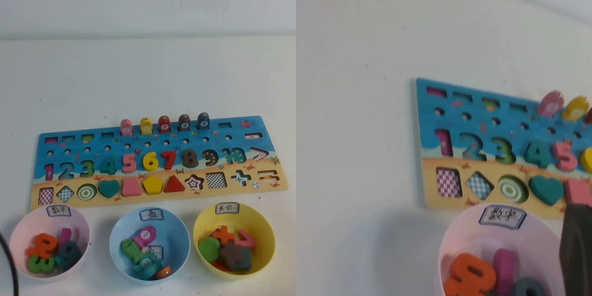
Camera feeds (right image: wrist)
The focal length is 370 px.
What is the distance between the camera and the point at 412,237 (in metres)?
0.319

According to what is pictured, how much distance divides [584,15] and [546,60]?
0.841 feet

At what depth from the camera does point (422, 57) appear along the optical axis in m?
0.492

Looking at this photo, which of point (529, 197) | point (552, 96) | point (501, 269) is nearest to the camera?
point (501, 269)

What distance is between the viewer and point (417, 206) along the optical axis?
1.117 ft

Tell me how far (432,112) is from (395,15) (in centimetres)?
19.3

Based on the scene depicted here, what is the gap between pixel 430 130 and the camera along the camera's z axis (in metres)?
0.404

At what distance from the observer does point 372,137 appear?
375 millimetres

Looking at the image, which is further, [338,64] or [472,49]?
[472,49]

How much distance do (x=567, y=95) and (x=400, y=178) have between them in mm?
314

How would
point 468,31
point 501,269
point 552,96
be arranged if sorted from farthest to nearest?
point 468,31
point 552,96
point 501,269

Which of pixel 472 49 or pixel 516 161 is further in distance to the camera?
pixel 472 49

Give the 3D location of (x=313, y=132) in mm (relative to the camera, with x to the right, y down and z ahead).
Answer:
(-122, -15, 357)

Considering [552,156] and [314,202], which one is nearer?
[314,202]

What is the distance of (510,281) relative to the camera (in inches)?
11.80

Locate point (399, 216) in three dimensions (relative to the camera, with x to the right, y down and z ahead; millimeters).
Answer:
(-39, 60, 328)

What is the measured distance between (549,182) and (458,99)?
14.6 cm

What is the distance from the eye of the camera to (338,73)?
42.1cm

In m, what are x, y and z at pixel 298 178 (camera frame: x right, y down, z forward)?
(-0.122, 0.026, 0.321)

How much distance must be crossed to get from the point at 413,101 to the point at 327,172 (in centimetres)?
14.0

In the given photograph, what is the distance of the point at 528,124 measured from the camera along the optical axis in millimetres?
467

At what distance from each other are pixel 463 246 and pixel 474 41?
1.146ft

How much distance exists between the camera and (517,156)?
1.385 ft
